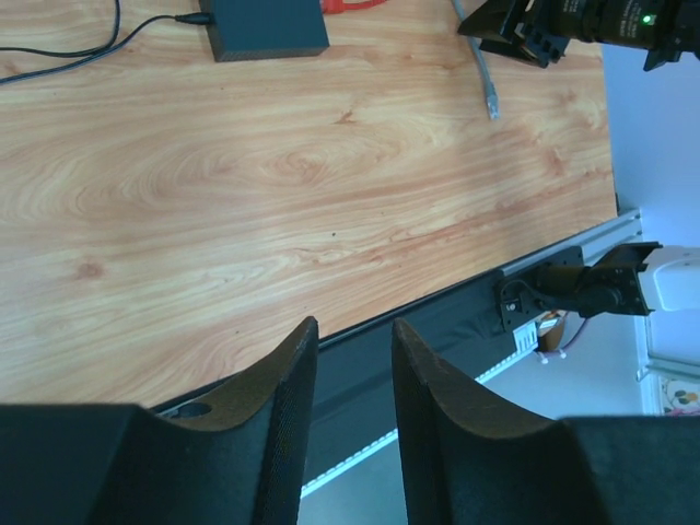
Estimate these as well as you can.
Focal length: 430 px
Query: distance from camera to pixel (225, 304)?
Result: about 365 mm
Query: Of the two, pixel (131, 25) and pixel (614, 25), which one is farther back?
Result: pixel (614, 25)
Query: Is pixel (401, 491) more than 900 mm from where the picture was taken? Write 1 for yes and 0 for no.
Result: 0
Query: Work out how far pixel (515, 408) is from the camera's viewpoint.
Result: about 73 mm
Query: Pixel (509, 171) is how far from the camera?
Result: about 560 mm
Query: From where this photo was taken, how far away is pixel (377, 63)?
Result: about 437 mm
